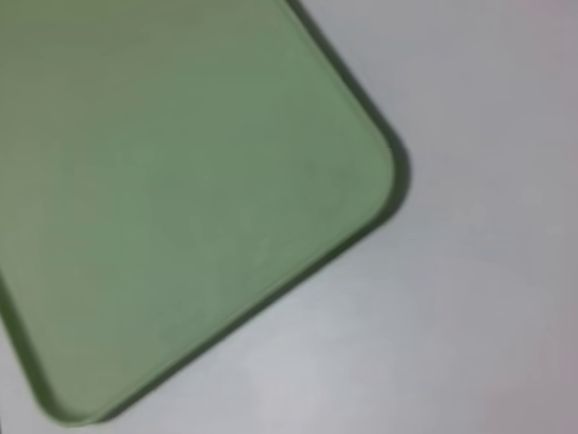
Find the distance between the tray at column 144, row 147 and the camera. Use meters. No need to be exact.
That's 0.47 meters.
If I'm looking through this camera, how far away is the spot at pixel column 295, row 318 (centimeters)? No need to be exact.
It's 42 centimeters away.
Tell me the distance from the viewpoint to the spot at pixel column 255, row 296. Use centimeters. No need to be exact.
It's roughly 42 centimeters from the lens.
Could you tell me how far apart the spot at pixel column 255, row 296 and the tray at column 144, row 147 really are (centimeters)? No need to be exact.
Straight line: 12 centimeters.
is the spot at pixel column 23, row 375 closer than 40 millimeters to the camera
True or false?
false
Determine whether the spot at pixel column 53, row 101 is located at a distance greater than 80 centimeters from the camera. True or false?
false
